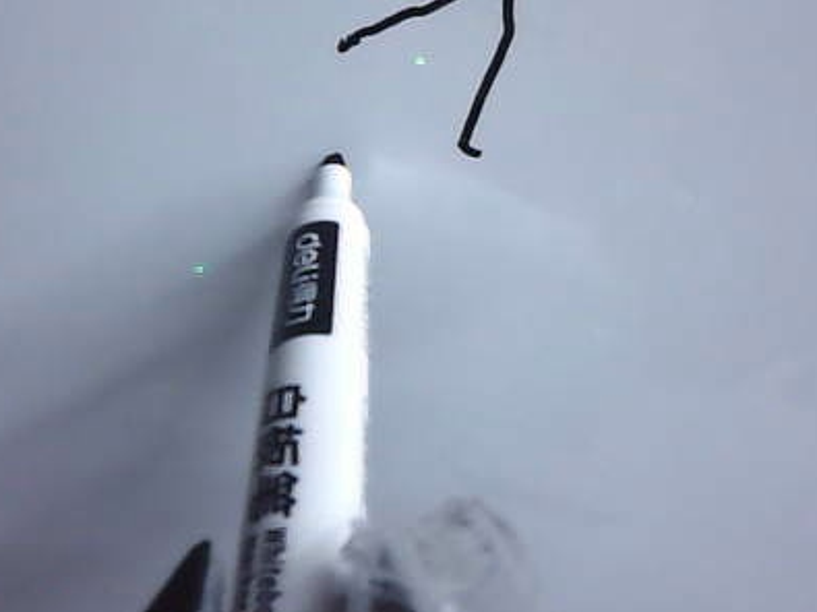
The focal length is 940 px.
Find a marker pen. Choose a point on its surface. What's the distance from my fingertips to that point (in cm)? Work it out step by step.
Where the fingertips would meet: pixel (292, 559), depth ≈ 9.6 cm
Marker pen: pixel (307, 484), depth ≈ 10.8 cm
Ahead = object depth - fingertip depth = 10.8 - 9.6 = 1.2 cm
Right of the fingertips ≈ 0.1 cm
Down from the fingertips ≈ -0.4 cm
Total distance = √(ahead² + right² + down²) = √(1.2² + 0.1² + (-0.4)²) = 1.3 cm
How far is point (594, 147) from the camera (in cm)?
16.4
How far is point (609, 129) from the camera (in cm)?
16.3
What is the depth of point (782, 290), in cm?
15.7
